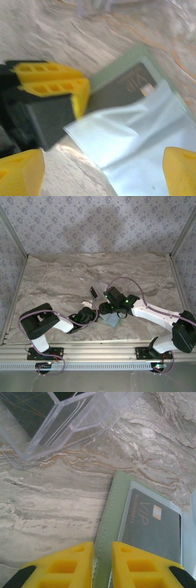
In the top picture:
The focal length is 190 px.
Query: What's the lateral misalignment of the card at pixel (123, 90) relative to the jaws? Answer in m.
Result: Maybe 0.021 m right.
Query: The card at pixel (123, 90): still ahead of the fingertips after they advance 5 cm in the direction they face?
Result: Yes
